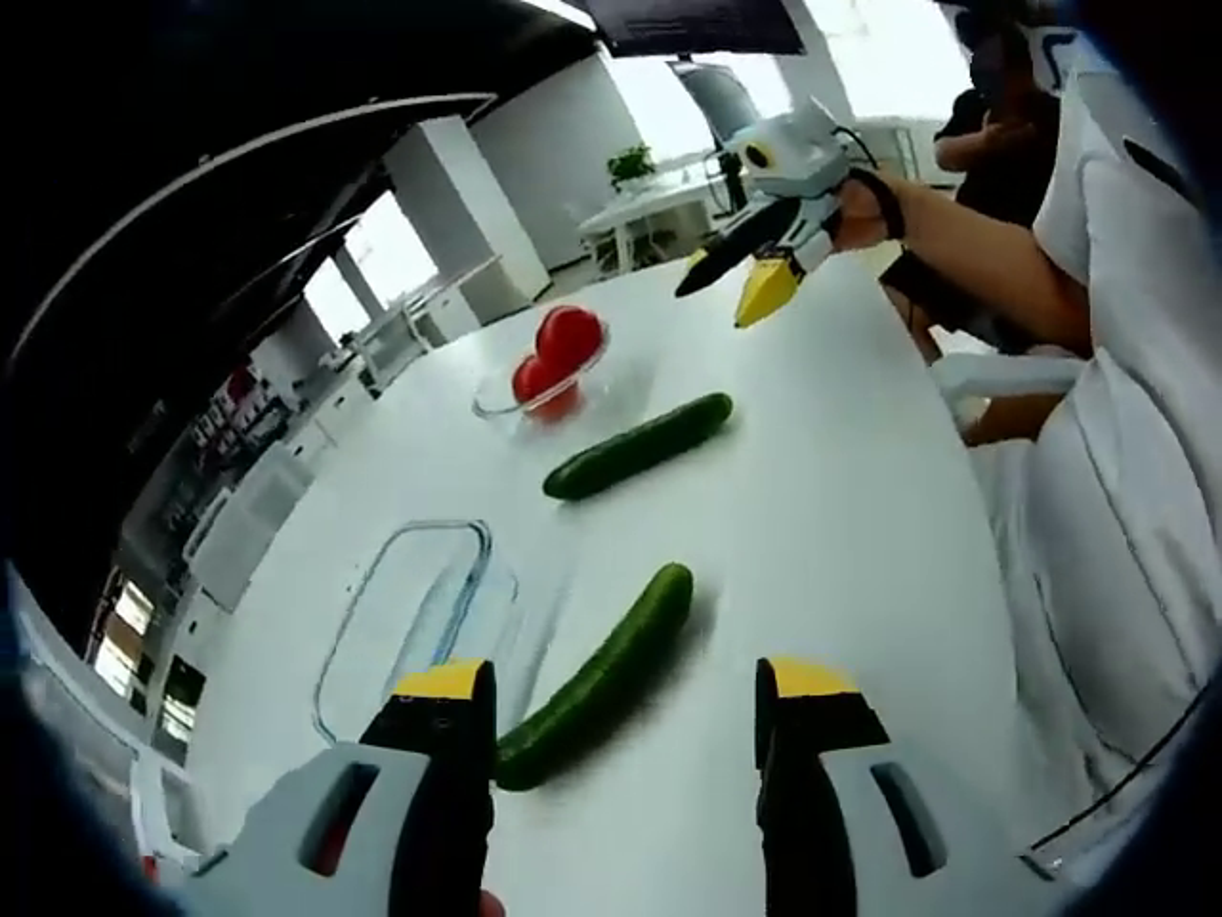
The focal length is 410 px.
Input: Need depth of the cucumber @ <583, 711> from the camera.
Output: roughly 17 cm
Input: Would you mind estimating how wide the tomato @ <566, 342> is?
Output: roughly 6 cm
Input: distance camera the tomato @ <566, 342>
Output: roughly 36 cm
